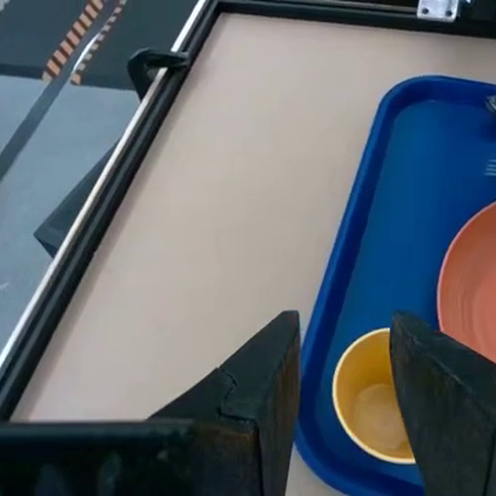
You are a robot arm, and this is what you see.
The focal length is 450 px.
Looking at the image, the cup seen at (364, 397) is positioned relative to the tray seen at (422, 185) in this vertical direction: down.
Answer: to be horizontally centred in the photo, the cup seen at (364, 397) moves left.
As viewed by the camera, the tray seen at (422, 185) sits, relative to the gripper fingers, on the right.
